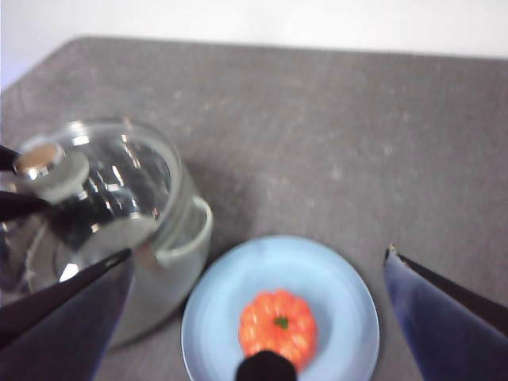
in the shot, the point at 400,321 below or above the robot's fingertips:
below
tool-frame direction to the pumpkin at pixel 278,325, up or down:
down
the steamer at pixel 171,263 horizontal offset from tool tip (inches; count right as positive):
-3.3
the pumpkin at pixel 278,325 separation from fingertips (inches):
8.8
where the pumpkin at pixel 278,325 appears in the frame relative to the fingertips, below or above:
below
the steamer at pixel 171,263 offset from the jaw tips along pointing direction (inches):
6.7
